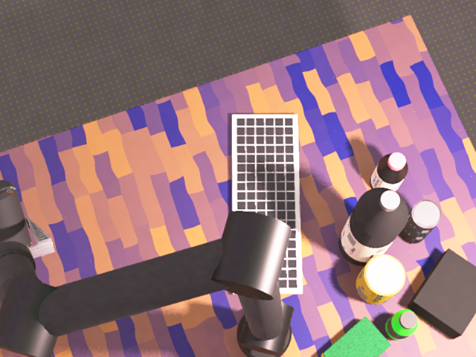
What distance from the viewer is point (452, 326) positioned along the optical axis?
5.174 ft

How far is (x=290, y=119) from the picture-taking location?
1740 mm

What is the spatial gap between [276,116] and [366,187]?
0.743ft

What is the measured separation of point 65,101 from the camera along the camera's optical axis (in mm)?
2617

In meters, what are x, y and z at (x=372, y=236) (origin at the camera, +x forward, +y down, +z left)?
(1.454, 0.097, -0.223)

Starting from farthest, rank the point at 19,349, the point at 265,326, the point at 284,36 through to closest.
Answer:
1. the point at 284,36
2. the point at 265,326
3. the point at 19,349

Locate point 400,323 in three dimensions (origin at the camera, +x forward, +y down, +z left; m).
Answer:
(1.546, 0.256, -0.286)

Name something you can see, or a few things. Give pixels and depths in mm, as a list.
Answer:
- box (448, 294): 1594 mm
- can (421, 222): 1561 mm

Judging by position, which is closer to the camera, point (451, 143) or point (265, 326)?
point (265, 326)

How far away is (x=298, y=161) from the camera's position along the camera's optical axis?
5.643 feet

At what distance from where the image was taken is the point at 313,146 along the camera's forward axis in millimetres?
1742

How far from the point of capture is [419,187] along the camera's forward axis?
5.644 feet

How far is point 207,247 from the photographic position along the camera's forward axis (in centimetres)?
100.4

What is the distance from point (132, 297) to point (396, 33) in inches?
40.28

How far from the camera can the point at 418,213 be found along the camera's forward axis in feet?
5.135

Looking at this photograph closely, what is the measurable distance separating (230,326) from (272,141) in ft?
1.210

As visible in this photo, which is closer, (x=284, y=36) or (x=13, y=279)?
(x=13, y=279)

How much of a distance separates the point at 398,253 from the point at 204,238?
1.222 feet
